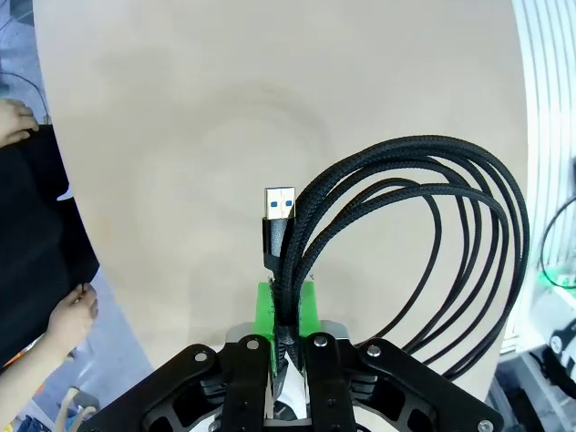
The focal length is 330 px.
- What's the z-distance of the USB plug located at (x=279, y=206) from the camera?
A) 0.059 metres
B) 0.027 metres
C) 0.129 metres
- C
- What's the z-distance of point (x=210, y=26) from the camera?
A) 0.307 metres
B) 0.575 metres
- A
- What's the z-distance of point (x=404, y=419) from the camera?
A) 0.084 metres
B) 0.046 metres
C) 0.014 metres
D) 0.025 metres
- A
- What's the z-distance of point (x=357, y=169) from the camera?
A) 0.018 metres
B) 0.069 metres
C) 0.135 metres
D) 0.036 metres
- C
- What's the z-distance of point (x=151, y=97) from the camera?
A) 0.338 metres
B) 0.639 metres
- A
